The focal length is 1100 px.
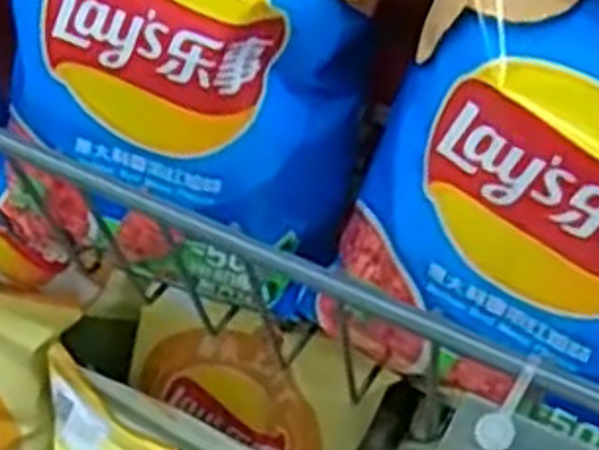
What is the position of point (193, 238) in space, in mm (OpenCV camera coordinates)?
(-38, 5, 392)

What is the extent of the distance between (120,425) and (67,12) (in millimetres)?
229

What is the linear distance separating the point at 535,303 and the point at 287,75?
103 millimetres

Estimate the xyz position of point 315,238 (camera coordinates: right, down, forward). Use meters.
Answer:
(0.005, 0.005, 0.407)

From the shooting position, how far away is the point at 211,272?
0.404 m

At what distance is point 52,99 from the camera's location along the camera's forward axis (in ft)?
1.224

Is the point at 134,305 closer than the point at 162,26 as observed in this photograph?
No

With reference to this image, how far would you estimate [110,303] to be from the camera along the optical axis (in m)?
0.611

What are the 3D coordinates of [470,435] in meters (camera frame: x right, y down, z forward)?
(0.043, 0.053, 0.283)

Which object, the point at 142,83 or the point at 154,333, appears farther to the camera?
the point at 154,333

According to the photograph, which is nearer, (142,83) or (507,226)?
(507,226)

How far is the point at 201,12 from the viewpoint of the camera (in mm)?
336

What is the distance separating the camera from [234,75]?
1.147 ft

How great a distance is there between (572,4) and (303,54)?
8.1cm

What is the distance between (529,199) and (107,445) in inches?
10.70

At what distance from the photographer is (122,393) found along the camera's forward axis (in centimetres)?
53.1

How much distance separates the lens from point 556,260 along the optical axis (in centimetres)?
31.5

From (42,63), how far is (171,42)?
51 mm

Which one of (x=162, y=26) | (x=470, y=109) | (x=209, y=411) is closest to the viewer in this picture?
(x=470, y=109)

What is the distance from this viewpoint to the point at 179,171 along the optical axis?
1.228 ft

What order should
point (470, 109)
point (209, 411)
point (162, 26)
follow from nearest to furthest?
point (470, 109)
point (162, 26)
point (209, 411)

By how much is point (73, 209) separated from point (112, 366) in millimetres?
244

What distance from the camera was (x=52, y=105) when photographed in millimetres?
374
